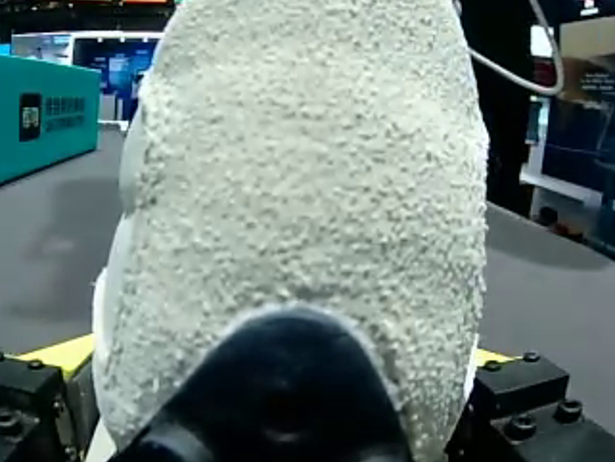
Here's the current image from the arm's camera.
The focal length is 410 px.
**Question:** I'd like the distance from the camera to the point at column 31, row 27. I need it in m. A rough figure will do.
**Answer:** The point at column 31, row 27 sits about 4.58 m away.

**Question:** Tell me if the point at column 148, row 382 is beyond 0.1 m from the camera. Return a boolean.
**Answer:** False

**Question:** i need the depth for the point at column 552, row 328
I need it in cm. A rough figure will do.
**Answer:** Approximately 19 cm.

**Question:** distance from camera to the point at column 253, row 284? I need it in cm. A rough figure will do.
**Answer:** Approximately 5 cm.

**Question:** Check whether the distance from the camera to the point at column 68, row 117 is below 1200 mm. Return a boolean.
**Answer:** True

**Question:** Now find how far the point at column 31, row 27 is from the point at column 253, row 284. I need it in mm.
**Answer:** About 6897 mm, straight-line.

